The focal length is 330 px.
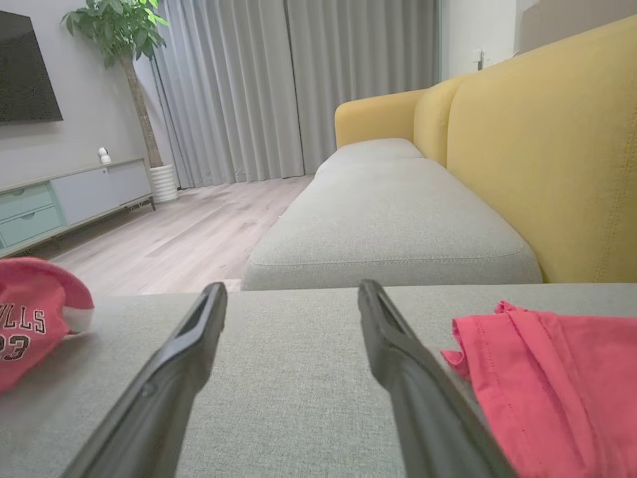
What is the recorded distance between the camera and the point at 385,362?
8.0 centimetres

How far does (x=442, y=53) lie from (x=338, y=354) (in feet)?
11.491

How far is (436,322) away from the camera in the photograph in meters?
0.332

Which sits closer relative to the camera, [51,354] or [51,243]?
[51,354]

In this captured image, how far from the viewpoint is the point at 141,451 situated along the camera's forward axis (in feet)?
0.172

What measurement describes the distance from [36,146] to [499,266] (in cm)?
302.3

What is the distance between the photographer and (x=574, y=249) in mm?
540

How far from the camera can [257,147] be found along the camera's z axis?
3.843 m

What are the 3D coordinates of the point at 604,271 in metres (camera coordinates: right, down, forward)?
(0.419, 0.048, 0.503)

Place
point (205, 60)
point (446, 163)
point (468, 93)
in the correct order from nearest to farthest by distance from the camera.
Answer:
point (468, 93) < point (446, 163) < point (205, 60)

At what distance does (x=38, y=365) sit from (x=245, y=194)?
9.980 ft

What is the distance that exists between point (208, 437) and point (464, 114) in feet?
4.245

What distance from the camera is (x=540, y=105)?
0.648 m

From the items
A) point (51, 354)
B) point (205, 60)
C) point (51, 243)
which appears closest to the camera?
point (51, 354)

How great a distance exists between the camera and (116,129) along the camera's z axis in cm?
307.2

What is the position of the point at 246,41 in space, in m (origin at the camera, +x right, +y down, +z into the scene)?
(-0.757, -2.059, 3.490)

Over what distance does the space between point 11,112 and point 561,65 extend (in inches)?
113.90

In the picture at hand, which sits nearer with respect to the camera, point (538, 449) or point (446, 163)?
point (538, 449)

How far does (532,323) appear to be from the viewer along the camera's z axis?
0.786ft

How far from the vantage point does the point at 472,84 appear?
3.887 ft

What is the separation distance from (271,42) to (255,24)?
22.6 centimetres

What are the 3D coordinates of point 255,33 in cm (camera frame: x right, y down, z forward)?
(-65.9, -211.4, 345.5)

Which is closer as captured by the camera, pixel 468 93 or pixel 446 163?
pixel 468 93
